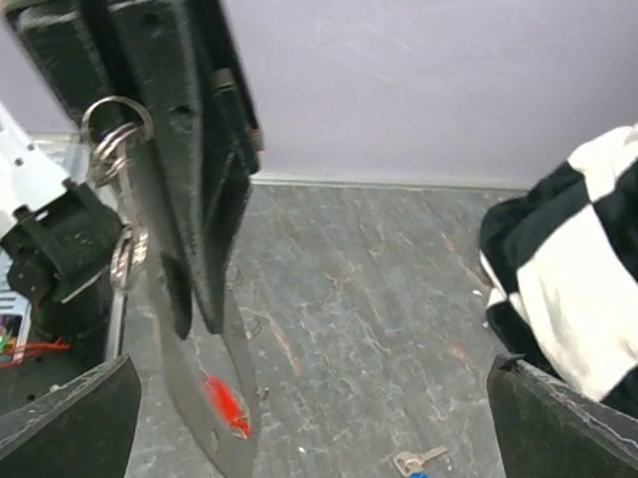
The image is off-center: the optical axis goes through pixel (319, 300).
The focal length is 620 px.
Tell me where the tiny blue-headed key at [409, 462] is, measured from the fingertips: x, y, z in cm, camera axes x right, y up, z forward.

(8.1, -12.6, 39.7)

